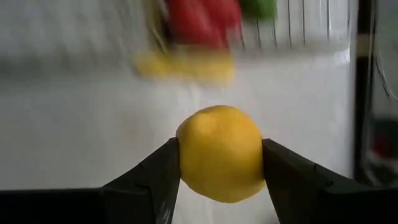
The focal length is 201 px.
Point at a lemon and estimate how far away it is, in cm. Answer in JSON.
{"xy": [220, 153], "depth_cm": 9.5}
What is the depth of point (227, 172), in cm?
9.5
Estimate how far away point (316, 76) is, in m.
0.336
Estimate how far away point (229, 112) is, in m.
0.107
